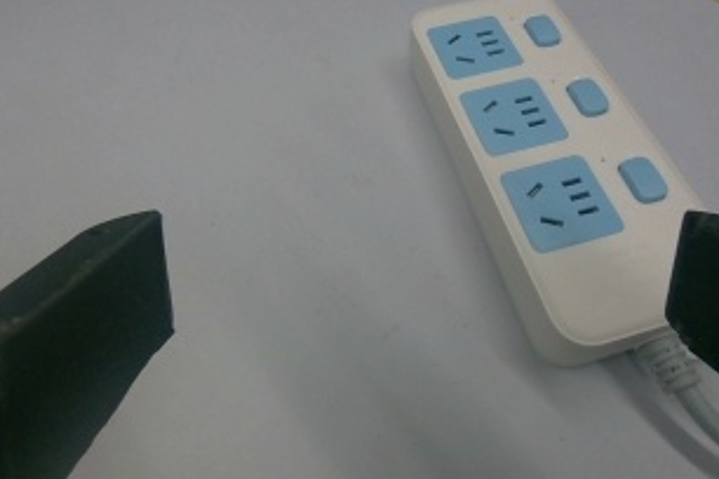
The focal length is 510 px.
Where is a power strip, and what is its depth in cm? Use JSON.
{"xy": [581, 193], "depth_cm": 18.3}
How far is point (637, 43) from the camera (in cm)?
26.5
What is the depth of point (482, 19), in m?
0.234
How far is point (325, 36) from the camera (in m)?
0.276
